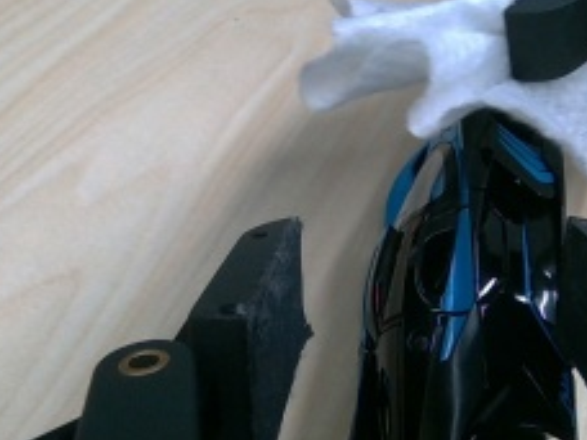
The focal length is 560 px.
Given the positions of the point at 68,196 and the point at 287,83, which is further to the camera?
the point at 287,83

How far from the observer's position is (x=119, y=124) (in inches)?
7.63

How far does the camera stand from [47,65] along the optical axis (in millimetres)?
203

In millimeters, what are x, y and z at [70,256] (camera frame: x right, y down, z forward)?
(-62, 10, 171)

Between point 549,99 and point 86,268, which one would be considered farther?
point 86,268

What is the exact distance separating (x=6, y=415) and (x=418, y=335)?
0.353 feet

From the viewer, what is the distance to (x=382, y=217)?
0.608ft

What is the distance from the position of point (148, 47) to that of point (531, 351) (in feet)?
0.563

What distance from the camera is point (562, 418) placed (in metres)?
0.094

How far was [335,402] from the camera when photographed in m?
0.155

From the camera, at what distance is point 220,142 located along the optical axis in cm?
19.4

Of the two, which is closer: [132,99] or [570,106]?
[570,106]

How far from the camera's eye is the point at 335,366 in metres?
0.160

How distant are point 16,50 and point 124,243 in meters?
0.083

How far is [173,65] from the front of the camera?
0.209 meters

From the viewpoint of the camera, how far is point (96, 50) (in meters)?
0.209

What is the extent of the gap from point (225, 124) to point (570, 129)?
0.382 ft

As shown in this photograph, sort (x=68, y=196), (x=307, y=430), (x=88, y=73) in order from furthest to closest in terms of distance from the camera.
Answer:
(x=88, y=73) → (x=68, y=196) → (x=307, y=430)

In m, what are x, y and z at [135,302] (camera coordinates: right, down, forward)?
(-0.043, 0.023, 0.165)

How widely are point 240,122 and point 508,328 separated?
0.128 metres

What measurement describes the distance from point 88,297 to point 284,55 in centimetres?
11.2

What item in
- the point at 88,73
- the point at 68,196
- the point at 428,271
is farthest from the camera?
the point at 88,73

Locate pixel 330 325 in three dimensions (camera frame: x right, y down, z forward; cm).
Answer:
(1.2, 3.1, 16.6)
